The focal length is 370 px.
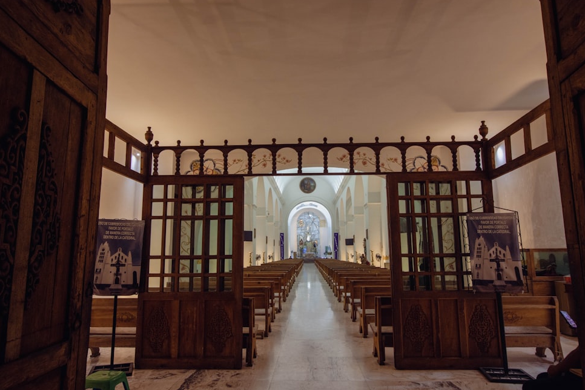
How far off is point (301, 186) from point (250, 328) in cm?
2636

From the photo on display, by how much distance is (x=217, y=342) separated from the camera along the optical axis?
4.98 m

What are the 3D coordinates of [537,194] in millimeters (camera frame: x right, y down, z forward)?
(5424, -20, 8103)

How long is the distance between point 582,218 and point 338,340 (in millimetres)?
5168

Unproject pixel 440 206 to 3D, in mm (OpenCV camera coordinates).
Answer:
(2125, 161, 5250)

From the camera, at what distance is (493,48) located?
4705mm

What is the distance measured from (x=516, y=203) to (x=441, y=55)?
5.68 m

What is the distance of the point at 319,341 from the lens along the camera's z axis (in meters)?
6.29

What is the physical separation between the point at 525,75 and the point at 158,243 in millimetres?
6316

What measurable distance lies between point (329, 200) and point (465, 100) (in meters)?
26.4

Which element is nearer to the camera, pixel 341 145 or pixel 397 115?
pixel 341 145

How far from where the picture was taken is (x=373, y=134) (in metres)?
8.05

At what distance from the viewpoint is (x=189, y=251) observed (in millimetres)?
5220

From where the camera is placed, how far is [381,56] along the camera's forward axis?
4828 millimetres

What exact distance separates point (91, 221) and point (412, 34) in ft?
13.2

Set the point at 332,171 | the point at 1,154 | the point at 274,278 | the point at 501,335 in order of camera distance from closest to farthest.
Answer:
the point at 1,154, the point at 501,335, the point at 274,278, the point at 332,171

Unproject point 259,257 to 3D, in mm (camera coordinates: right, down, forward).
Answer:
(-1856, 3489, 20541)

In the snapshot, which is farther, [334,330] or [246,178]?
[246,178]

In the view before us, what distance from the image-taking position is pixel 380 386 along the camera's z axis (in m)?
4.22

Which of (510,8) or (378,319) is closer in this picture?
(510,8)

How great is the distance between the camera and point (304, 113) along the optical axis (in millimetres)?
6814

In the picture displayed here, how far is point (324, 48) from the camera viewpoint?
15.3 feet

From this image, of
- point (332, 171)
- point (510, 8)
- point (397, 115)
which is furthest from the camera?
point (332, 171)
